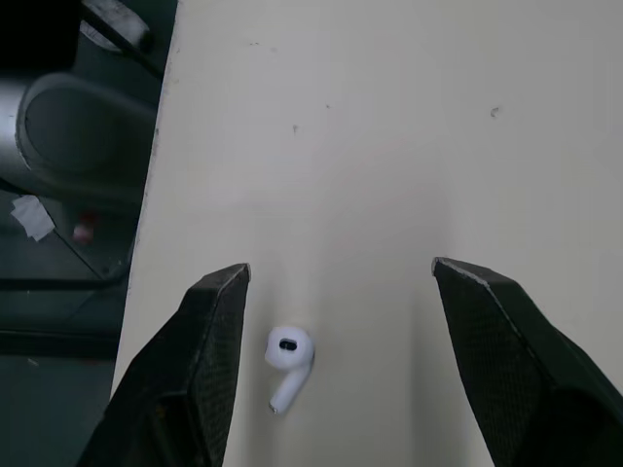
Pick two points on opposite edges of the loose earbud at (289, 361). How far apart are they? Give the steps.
Real size ≈ 2.9 cm
Endpoints: (289, 326), (289, 407)
Size in the image = 407 - 326 = 81 px
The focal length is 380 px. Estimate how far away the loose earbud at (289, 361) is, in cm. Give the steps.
Distance from the camera = focal length × real size / size in the image = 380 × 2.9 / 81 = 13.6 cm
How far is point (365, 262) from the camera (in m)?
0.144
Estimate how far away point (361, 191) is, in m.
0.145
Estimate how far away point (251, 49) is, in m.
0.150
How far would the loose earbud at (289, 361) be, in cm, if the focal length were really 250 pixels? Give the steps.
Distance from the camera = focal length × real size / size in the image = 250 × 2.9 / 81 = 9.0 cm
